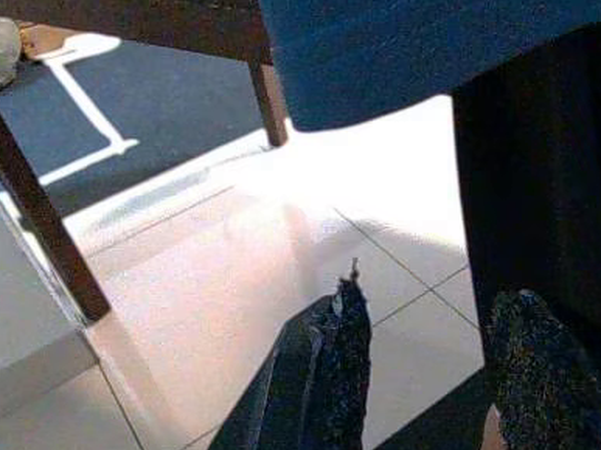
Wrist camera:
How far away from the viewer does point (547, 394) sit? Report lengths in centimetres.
~8 cm
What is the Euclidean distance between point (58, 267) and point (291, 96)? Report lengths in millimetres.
~1036 mm
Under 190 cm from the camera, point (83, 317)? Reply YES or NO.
YES
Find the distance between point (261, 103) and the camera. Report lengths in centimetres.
~142 cm
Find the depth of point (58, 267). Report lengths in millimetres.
~1095 mm
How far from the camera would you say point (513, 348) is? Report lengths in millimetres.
~97 mm
